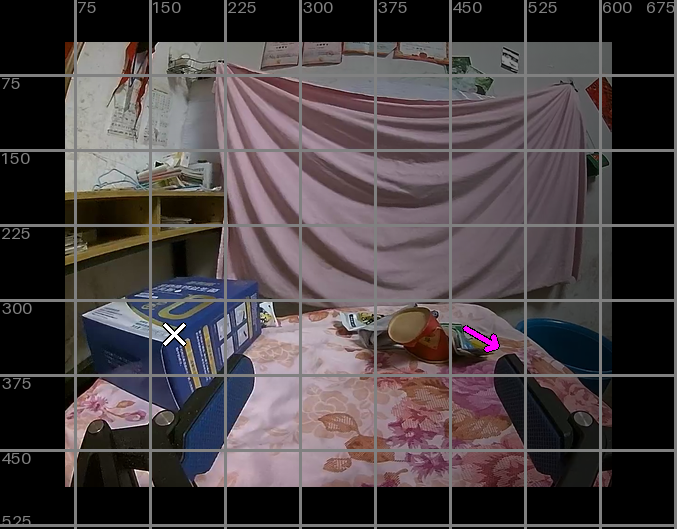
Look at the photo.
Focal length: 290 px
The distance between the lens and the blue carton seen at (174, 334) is twenty centimetres.
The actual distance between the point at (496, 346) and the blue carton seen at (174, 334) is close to thirty-nine centimetres.
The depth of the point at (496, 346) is thirty-five centimetres.
